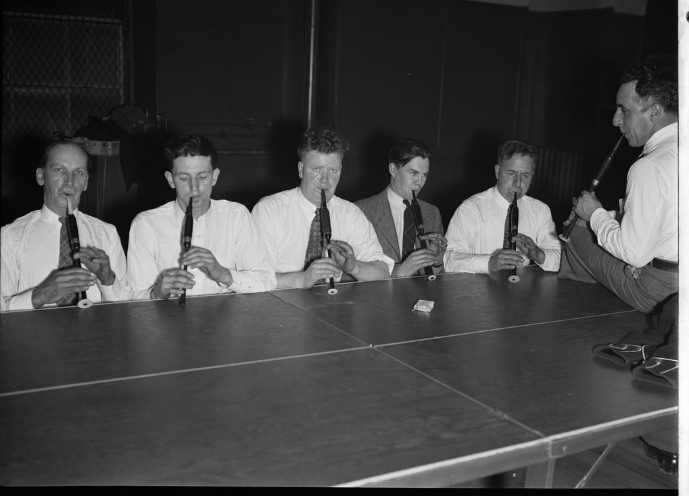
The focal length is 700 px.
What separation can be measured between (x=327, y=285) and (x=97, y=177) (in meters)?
2.44

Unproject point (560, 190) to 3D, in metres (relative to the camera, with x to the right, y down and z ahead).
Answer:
(2.10, -0.56, 6.82)

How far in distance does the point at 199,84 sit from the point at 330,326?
12.7 feet

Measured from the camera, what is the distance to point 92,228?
118 inches

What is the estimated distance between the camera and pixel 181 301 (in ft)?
7.92

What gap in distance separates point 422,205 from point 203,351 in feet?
7.02

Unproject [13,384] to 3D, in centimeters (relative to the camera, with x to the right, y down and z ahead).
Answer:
(-82, 34, 173)

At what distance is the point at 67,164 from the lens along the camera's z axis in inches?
112

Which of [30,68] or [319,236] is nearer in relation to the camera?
[319,236]

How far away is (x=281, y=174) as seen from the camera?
19.3 ft

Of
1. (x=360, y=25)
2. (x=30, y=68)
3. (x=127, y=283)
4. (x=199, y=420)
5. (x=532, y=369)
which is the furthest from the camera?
(x=360, y=25)

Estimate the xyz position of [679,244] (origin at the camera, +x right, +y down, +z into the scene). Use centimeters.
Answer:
(101, -1, 212)

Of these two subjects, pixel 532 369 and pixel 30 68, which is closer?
pixel 532 369

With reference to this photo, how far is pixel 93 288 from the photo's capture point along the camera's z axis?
303cm

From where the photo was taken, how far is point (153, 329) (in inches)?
85.2

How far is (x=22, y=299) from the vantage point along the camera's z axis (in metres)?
2.52

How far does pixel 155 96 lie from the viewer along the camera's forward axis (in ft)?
17.9

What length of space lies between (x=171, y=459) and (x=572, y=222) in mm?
2109

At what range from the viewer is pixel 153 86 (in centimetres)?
543

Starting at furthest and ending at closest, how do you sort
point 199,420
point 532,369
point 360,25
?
point 360,25 → point 532,369 → point 199,420

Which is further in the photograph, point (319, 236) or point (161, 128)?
point (161, 128)

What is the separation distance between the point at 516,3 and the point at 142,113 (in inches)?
152

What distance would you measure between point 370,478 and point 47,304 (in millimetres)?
1581
